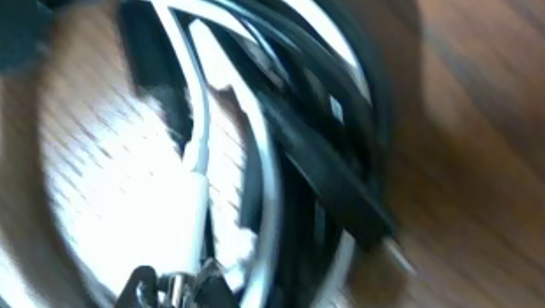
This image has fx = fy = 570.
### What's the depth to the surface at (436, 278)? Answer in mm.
Estimated at 121 mm.

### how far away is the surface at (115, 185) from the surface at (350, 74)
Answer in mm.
64 mm or so.

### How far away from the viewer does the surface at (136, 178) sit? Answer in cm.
The surface at (136, 178) sits about 13.3 cm away.

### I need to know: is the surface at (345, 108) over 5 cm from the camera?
Yes

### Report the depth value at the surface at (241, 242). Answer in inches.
Close to 4.9 in.

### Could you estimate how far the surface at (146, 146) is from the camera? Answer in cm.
It's 13.1 cm away.

